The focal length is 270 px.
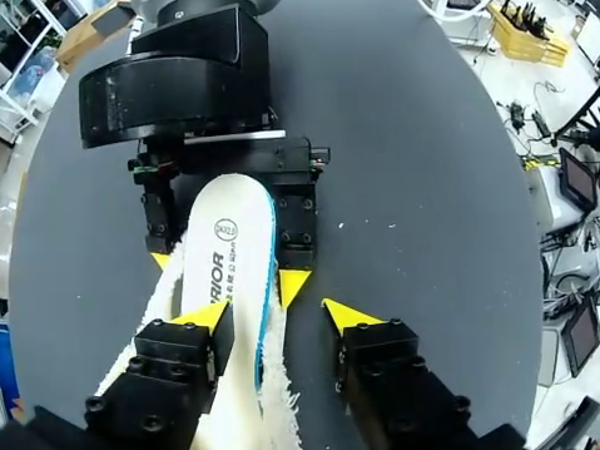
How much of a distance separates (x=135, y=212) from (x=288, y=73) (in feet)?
0.678

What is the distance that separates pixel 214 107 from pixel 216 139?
0.045m

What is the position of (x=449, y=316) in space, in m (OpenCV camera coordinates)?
(0.113, 0.070, 0.169)

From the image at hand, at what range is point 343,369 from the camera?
8.4 centimetres

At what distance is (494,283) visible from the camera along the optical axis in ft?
0.557

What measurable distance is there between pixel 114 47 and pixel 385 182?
528 millimetres

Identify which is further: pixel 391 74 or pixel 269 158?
pixel 391 74

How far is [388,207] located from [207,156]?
0.136 meters

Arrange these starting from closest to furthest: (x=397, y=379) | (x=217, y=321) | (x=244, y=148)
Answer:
(x=397, y=379) → (x=217, y=321) → (x=244, y=148)

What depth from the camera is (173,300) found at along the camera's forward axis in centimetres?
14.7

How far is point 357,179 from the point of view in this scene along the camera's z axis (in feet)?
0.666

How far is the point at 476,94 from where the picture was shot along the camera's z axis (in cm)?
21.5

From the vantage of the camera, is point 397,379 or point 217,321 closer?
point 397,379

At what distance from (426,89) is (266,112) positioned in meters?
0.186

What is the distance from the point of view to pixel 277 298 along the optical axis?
0.152m

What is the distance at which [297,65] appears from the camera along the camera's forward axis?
243 millimetres

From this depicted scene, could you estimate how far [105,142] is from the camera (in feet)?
0.220

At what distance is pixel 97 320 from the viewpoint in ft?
0.626

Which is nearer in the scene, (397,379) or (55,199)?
(397,379)

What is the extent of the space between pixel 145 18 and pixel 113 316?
0.247 m

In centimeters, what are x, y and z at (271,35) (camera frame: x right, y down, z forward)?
(-3.1, -23.1, 26.3)

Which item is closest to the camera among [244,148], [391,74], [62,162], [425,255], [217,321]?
[217,321]

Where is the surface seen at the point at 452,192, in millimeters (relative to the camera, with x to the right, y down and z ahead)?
(127, -25, 192)
